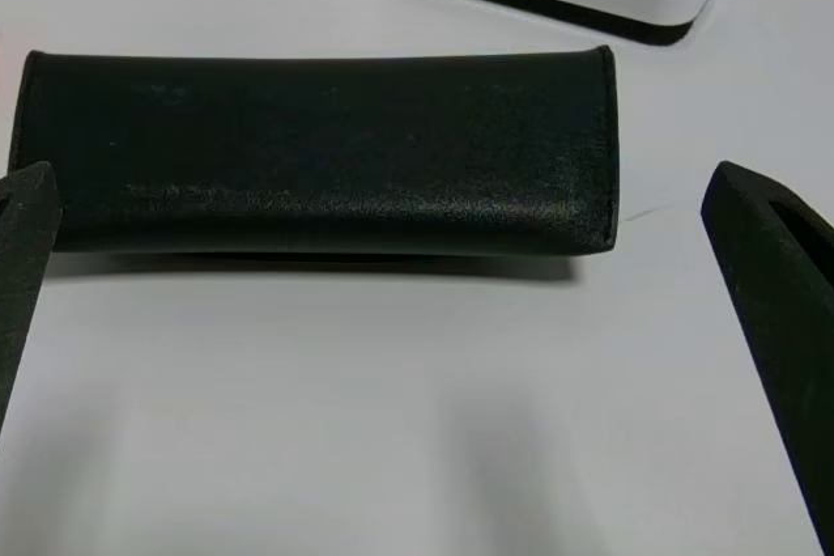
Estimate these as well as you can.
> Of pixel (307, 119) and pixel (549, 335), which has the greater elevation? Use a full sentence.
Of pixel (307, 119) and pixel (549, 335), pixel (307, 119) is higher.
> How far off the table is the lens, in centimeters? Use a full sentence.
The camera is 18.5 cm above the table.
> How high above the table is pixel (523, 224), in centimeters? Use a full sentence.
Relative to the table, the height of pixel (523, 224) is 2.8 cm.
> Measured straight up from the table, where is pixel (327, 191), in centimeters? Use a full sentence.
Relative to the table, the height of pixel (327, 191) is 3.3 cm.
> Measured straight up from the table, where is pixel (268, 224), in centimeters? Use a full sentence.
Measured up from the table, pixel (268, 224) is at 2.6 cm.
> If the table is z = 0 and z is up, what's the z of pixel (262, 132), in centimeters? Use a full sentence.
Relative to the table, the height of pixel (262, 132) is 4.1 cm.
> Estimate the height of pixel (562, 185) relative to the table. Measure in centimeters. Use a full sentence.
Relative to the table, the height of pixel (562, 185) is 3.4 cm.
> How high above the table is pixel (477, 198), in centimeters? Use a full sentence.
Pixel (477, 198) is 3.2 cm above the table.
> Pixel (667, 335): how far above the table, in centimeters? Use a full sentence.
Measured up from the table, pixel (667, 335) is at 0.0 cm.
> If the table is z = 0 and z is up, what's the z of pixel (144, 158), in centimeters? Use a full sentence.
Pixel (144, 158) is 3.8 cm above the table.
